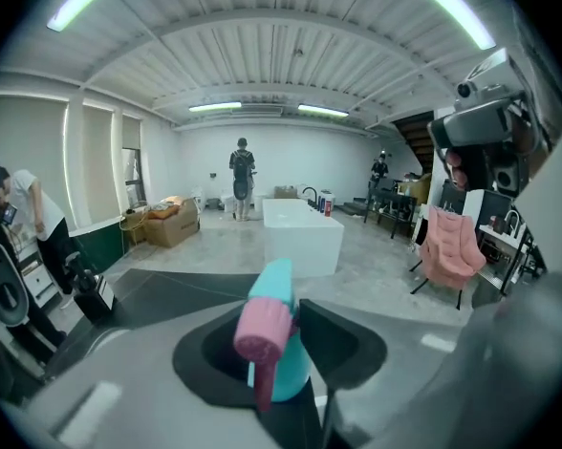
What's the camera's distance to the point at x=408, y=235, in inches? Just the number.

93.3

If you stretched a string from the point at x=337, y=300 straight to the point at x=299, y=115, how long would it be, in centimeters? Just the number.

443.4

